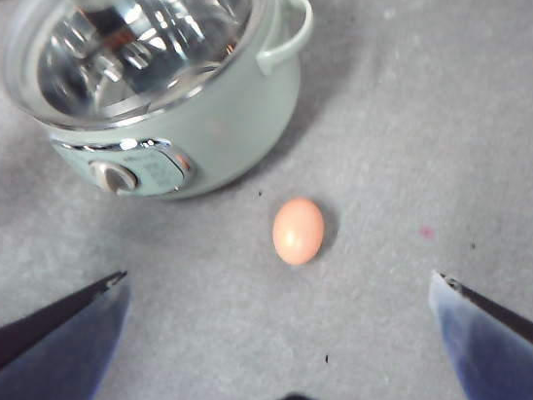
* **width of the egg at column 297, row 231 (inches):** 1.7
